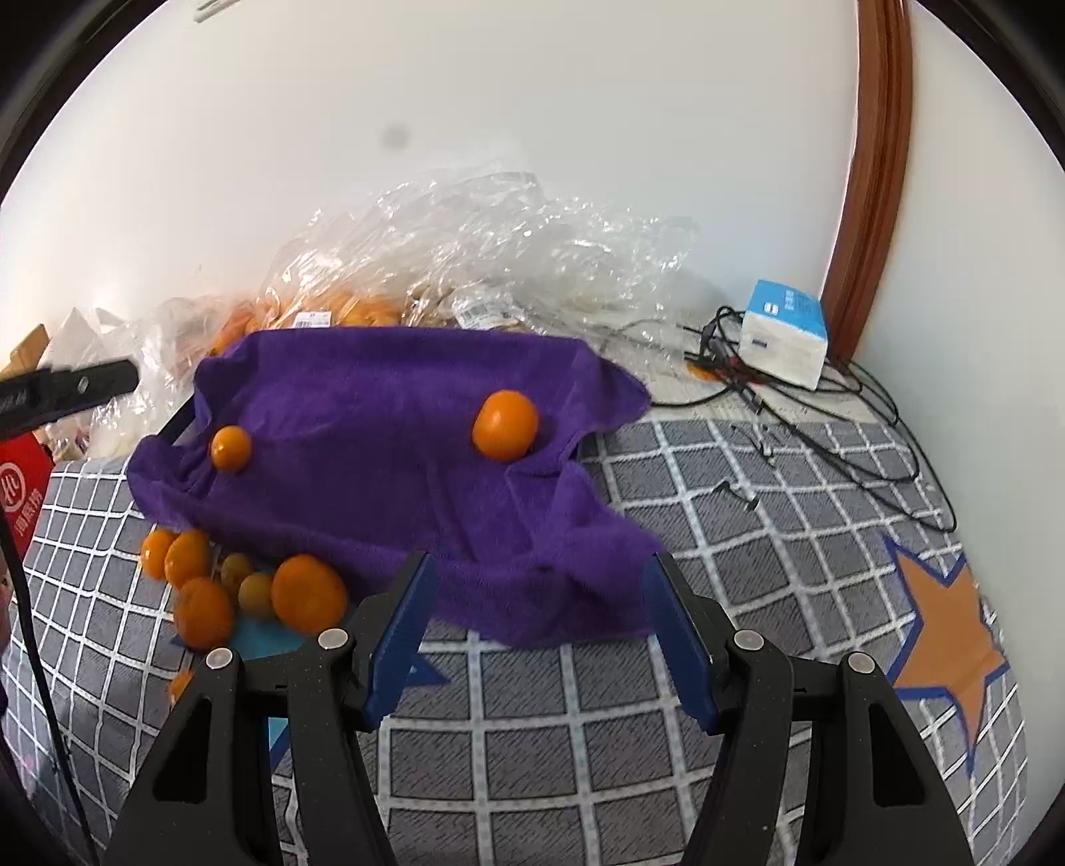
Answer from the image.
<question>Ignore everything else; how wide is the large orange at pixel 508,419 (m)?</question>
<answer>Close to 0.037m.</answer>
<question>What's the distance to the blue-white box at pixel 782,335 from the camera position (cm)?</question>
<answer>Roughly 32.8cm.</answer>
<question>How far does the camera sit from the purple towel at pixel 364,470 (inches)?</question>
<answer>It's about 9.8in away.</answer>
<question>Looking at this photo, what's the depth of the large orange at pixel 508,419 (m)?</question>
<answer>The depth is 0.241m.</answer>
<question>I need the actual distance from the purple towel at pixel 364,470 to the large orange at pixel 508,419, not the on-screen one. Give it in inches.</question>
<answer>The distance is about 3.9in.</answer>
